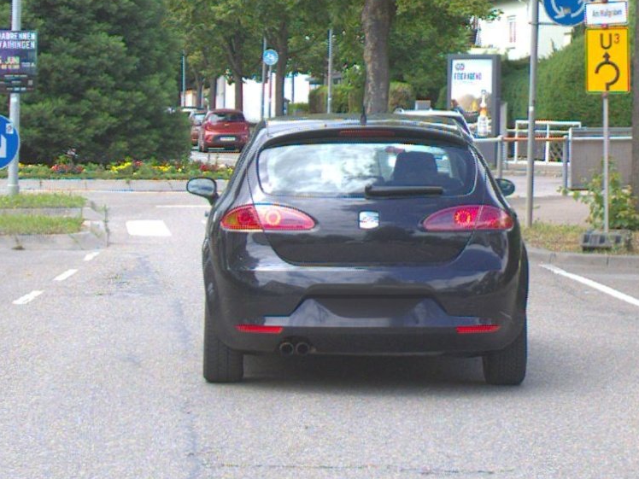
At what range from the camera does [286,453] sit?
42.3ft

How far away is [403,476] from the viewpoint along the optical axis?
12.1 m

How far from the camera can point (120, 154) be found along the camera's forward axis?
175ft

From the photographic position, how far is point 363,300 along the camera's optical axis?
14.6m

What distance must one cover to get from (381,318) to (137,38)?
3880 cm

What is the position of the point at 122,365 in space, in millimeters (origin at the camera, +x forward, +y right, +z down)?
(17224, -1156, 736)

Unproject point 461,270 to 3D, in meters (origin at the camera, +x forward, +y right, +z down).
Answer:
(14.73, 0.72, 0.16)

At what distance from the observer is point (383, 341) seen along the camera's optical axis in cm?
1455

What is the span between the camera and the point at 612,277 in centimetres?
2594

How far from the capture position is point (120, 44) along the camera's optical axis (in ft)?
174

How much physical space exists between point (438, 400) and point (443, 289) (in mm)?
712

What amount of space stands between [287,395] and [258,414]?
0.94 metres

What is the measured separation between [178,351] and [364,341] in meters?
3.59

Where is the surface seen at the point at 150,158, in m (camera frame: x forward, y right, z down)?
(52.96, -3.05, -1.46)

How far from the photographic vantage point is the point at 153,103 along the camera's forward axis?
53.3 metres

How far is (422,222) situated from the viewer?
1457 cm

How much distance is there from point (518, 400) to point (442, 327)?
91 centimetres
